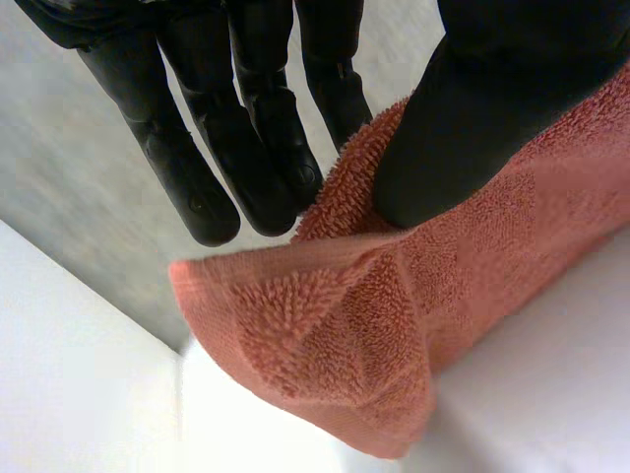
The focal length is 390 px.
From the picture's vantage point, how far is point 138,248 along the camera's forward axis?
687mm

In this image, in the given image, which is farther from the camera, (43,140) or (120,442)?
(43,140)

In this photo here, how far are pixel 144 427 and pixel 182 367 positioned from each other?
18.2cm

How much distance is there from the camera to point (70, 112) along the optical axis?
0.609m

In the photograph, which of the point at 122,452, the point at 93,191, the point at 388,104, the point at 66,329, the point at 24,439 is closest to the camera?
the point at 24,439

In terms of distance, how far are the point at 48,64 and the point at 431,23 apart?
683mm

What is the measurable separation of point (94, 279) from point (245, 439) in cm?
40.7

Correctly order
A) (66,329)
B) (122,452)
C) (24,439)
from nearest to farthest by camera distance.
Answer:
(24,439) < (122,452) < (66,329)

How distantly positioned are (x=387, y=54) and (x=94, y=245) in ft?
2.121

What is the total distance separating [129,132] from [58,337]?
336mm

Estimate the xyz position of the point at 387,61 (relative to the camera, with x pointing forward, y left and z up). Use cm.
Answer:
(75.3, -14.0, 34.9)

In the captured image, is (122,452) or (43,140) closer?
(122,452)

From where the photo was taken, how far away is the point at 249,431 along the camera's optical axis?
0.470m

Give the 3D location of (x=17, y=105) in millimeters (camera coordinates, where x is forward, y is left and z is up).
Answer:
(586, 457, 205)

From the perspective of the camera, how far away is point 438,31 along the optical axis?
0.773 m

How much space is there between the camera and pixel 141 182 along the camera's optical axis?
2.172 feet

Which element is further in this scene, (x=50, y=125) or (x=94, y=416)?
(x=50, y=125)

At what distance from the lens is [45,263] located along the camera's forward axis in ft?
2.041

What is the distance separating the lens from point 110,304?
0.681 metres

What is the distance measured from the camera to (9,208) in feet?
2.002

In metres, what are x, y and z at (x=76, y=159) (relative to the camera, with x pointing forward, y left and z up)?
(0.626, 0.391, 0.132)

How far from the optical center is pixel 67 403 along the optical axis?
1.467ft

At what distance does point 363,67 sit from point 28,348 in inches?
27.42
